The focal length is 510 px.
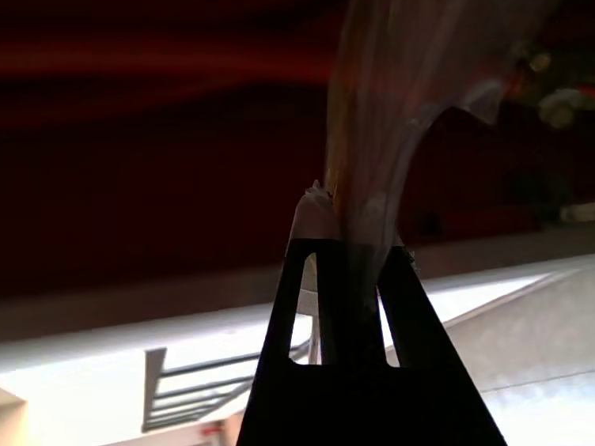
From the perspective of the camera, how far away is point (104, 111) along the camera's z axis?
27.6 centimetres

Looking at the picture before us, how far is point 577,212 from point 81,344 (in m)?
0.306

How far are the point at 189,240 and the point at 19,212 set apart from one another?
83 mm

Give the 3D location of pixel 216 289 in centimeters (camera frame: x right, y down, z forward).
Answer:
(-3.9, 3.2, 24.2)

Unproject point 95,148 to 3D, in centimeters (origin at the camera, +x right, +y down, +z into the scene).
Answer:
(-10.9, -4.0, 27.3)

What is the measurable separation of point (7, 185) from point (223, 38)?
0.130m

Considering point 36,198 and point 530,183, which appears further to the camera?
point 530,183

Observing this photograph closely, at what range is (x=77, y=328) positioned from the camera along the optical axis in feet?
0.712

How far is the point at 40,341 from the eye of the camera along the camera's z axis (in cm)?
21.1

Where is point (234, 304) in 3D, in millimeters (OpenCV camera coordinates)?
(-30, 39, 240)

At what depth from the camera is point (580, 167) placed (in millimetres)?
367

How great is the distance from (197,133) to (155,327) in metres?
0.119

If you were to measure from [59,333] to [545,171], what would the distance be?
32.2cm

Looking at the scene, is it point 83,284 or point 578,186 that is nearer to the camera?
point 83,284

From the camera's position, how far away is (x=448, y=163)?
344 mm

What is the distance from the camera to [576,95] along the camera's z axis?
0.877ft

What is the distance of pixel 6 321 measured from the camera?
0.211 meters

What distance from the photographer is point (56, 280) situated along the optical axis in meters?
0.240

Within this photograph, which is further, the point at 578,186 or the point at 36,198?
the point at 578,186

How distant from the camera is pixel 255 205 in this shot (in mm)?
285
